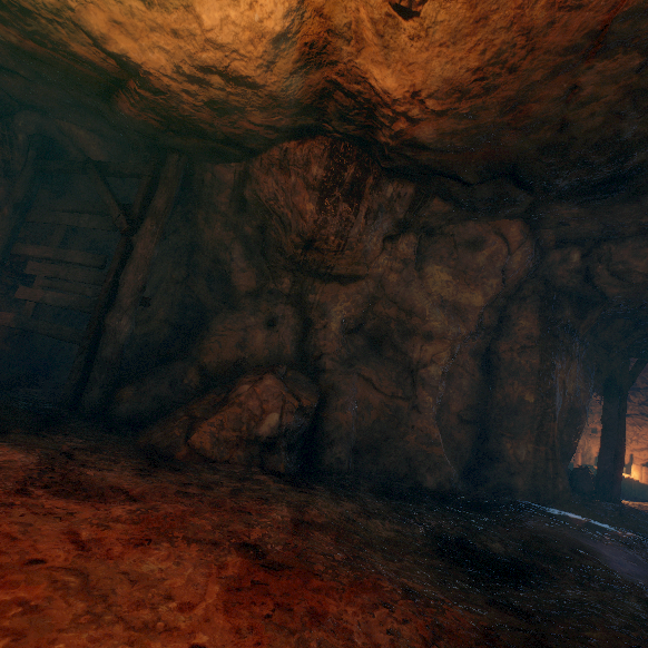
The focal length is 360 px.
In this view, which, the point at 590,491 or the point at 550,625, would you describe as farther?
the point at 590,491

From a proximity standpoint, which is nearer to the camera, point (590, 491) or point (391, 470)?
point (391, 470)

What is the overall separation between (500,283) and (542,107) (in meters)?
4.17

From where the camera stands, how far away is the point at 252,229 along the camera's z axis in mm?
6948

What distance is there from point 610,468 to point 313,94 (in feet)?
38.0

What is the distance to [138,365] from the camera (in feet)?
21.5

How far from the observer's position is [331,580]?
7.37 feet

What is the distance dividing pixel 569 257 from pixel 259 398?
6874 mm

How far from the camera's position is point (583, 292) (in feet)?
25.0

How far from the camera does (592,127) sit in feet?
12.9

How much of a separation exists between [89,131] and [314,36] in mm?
5749

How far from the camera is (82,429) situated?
4611 mm

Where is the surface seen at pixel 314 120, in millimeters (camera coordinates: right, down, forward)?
(-129, -2885, 5045)

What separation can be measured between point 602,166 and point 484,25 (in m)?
2.90

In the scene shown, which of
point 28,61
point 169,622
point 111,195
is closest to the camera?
point 169,622

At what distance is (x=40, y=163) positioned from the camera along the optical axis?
7059 millimetres

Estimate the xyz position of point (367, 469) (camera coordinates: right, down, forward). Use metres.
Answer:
(0.73, 2.38, 5.84)

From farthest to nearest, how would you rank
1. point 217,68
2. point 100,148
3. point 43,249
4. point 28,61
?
1. point 100,148
2. point 43,249
3. point 28,61
4. point 217,68

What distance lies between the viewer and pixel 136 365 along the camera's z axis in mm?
6573

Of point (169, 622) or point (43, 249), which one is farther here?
point (43, 249)

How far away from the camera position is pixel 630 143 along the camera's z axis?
13.8ft

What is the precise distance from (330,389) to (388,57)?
4.55 metres

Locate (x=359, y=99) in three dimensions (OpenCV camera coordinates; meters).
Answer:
(0.44, -2.77, 4.38)
